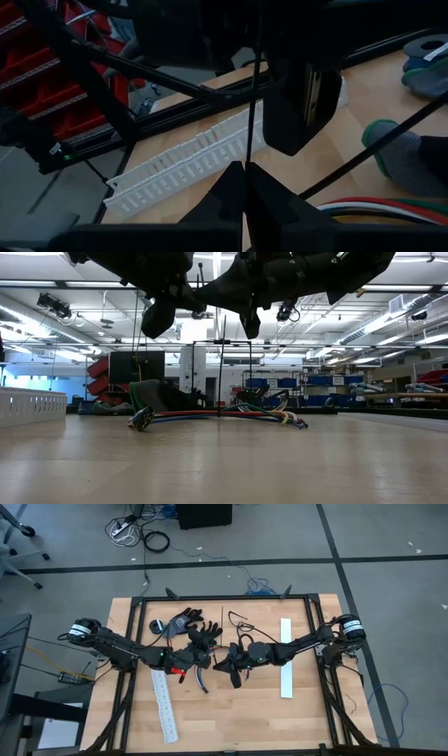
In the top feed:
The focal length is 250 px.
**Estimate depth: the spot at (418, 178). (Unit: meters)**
0.225 meters.

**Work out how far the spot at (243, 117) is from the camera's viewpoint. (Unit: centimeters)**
39.4 centimeters.

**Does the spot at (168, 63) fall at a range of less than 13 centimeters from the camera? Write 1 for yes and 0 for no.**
1

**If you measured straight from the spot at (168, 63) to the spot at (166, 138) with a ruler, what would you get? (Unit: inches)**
16.9 inches.

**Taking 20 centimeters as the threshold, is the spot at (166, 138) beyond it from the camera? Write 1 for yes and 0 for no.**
1

